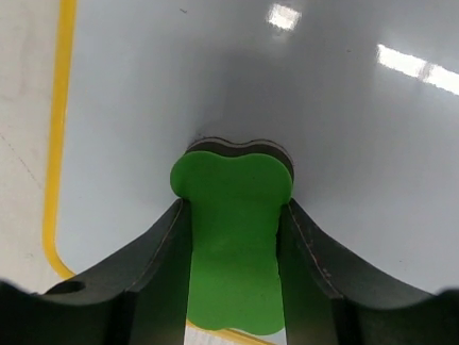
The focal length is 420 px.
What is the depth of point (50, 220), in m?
0.183
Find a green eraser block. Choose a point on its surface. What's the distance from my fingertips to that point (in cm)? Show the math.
Where the fingertips would meet: at (235, 210), depth: about 14.9 cm
Green eraser block: at (236, 193), depth: about 14.8 cm
Ahead = object depth - fingertip depth = 14.8 - 14.9 = -0.1 cm
Right of the fingertips: about 0.0 cm
Down from the fingertips: about -0.6 cm
Total distance = sqrt(ahead^2 + right^2 + down^2) = sqrt((-0.1)^2 + 0.0^2 + (-0.6)^2) = 0.6 cm
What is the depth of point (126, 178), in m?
0.168
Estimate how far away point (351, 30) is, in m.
0.134
